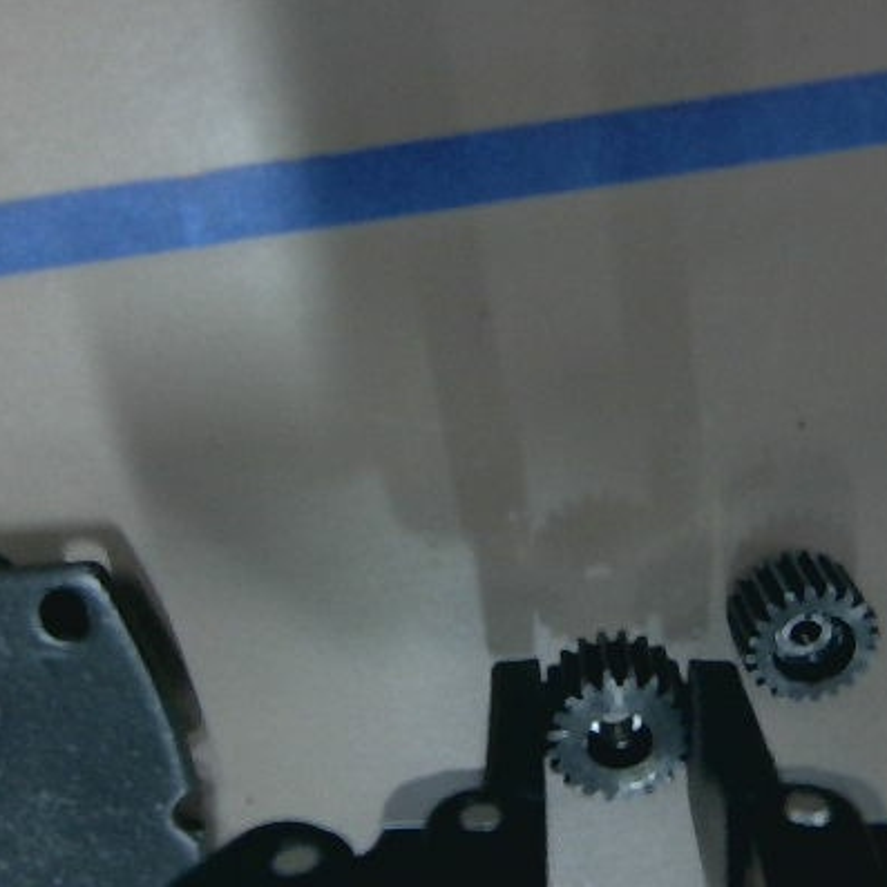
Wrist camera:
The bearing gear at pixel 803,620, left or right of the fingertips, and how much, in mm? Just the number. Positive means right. 30
